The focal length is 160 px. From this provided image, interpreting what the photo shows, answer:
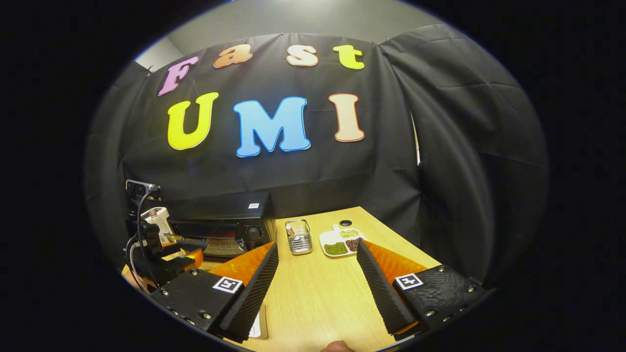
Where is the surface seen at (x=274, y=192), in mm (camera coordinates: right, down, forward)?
(-196, 69, 727)

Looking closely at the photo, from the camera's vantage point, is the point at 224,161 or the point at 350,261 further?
the point at 224,161

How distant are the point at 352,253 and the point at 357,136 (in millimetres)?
644

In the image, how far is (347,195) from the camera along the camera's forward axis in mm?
807

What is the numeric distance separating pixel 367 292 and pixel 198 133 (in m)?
0.96

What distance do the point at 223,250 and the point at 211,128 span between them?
2.068ft

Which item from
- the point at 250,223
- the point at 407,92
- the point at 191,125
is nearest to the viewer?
the point at 250,223

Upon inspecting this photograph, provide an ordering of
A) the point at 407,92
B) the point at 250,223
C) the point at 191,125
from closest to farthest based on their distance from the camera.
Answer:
1. the point at 250,223
2. the point at 191,125
3. the point at 407,92

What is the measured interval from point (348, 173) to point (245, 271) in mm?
748

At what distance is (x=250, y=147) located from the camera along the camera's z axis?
2.224 feet

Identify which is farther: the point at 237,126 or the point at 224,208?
the point at 237,126

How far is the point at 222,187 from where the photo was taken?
0.68 metres

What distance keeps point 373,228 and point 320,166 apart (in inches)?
15.81

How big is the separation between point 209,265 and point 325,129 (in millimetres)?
814

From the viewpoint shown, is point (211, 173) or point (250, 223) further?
point (211, 173)

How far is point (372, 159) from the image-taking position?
2.695 feet

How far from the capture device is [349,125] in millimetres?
770

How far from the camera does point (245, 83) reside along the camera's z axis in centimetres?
62.2

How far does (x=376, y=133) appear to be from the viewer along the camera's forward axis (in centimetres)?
81.1

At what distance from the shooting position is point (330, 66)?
2.332 ft

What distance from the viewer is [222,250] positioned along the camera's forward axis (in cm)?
36.6

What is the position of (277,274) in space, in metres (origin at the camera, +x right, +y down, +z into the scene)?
(-0.105, 0.298, 0.357)

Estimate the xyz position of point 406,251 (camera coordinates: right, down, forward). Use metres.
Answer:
(0.275, 0.246, 0.371)
